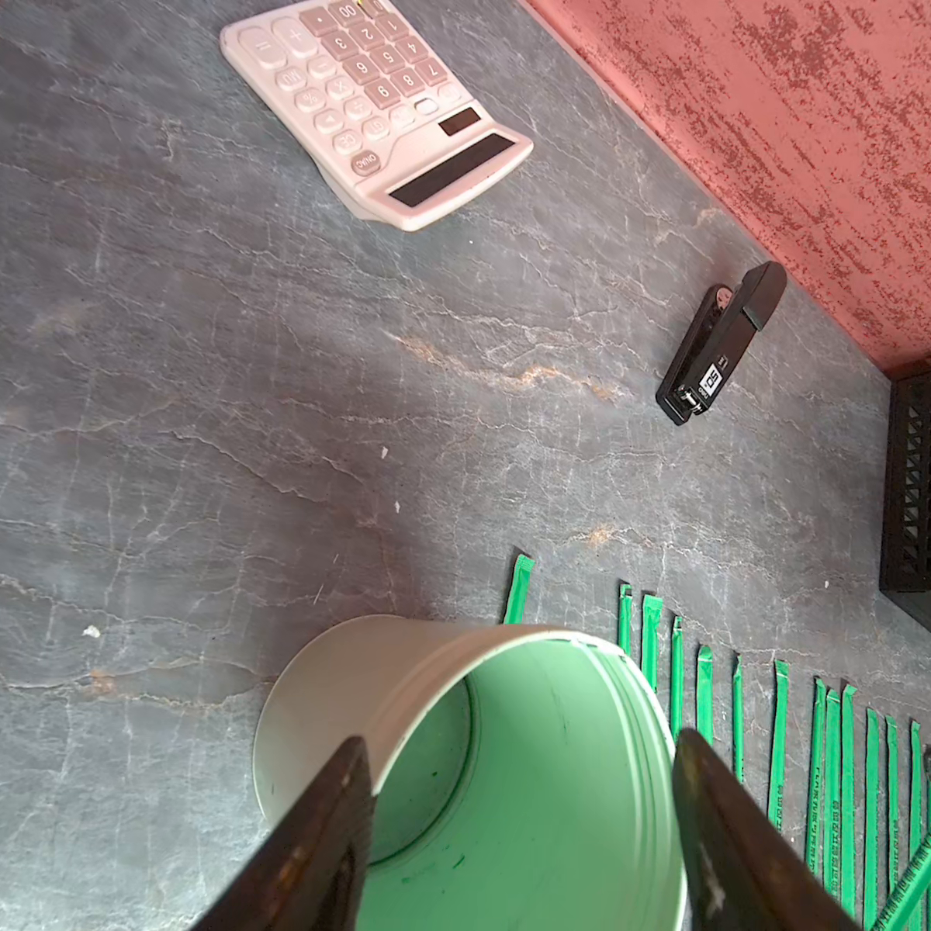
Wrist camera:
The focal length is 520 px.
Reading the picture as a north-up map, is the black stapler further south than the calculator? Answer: yes
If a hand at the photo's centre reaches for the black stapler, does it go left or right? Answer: right
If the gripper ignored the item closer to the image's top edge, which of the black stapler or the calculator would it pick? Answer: the black stapler
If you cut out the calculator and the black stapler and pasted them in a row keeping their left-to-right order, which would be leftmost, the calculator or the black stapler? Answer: the calculator
